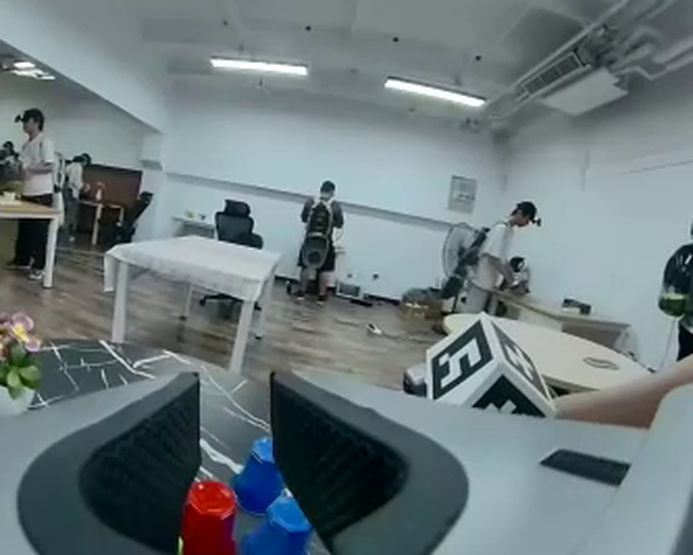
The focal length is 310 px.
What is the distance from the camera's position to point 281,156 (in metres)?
4.437

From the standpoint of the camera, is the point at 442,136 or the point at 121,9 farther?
the point at 442,136

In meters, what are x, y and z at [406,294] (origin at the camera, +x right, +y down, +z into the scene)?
(0.929, 0.260, 5.123)

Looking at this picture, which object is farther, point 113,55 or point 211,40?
point 211,40

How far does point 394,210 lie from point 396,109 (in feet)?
5.154

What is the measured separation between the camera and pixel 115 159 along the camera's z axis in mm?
3722

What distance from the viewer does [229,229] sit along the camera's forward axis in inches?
122.42

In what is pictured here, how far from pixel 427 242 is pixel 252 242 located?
2881 mm

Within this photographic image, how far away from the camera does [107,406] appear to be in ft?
0.202

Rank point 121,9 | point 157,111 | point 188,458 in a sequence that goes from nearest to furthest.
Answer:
point 188,458, point 121,9, point 157,111

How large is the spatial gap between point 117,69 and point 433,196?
483.1 centimetres

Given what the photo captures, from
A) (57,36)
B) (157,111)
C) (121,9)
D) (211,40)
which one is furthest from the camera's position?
(157,111)

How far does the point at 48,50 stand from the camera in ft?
4.960

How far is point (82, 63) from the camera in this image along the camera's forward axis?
1991 millimetres

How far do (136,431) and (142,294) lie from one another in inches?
129.81

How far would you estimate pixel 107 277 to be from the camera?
4.303ft

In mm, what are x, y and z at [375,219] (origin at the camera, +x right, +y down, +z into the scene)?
(459, -874, 4909)

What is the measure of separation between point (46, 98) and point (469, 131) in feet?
23.585

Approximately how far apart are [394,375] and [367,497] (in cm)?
280.0

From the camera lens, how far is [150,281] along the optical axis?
313.9 cm

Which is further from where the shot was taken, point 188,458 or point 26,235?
point 26,235

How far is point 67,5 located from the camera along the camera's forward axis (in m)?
1.461

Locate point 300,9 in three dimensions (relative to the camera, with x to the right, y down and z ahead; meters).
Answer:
(-0.290, -2.848, 2.667)
